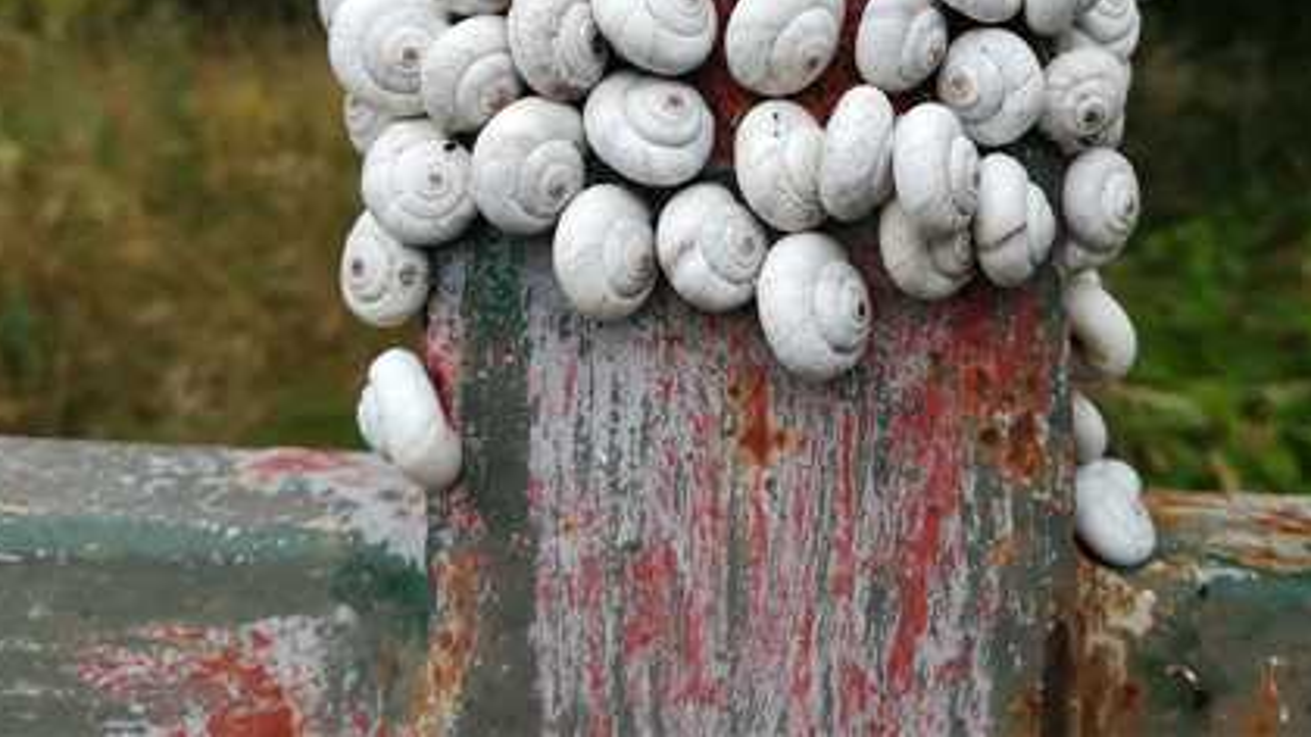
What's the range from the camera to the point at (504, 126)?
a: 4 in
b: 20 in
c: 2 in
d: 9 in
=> d
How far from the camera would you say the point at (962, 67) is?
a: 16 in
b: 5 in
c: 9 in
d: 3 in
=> c
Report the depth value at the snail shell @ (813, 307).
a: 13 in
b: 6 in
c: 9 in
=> c
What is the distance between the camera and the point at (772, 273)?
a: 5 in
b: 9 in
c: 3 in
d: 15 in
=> b
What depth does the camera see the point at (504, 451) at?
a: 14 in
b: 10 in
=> b
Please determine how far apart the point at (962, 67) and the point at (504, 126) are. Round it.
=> 2 in
